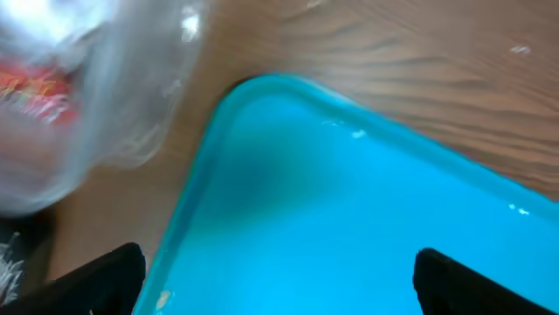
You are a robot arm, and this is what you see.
The spot at (61, 59) and the spot at (383, 274): which one is nearer to the camera? Use a full sentence.
Weighing the spot at (61, 59) against the spot at (383, 274) for camera distance, the nearer is the spot at (61, 59).
Taking depth into account, what's the distance between the red wrapper at (34, 88) and the spot at (251, 286)? A rough figure will do. Use a full sentence.
The straight-line distance between the red wrapper at (34, 88) and the spot at (251, 286) is 218 mm.
Estimate the camera's range to the spot at (125, 301). A rough figure will do. Use a full sentence.
The spot at (125, 301) lies at roughly 85 mm from the camera.
the spot at (277, 277) vs the spot at (29, 64), which is further away
Use a full sentence.
Out of the spot at (277, 277) and the spot at (29, 64), the one further from the camera is the spot at (277, 277).
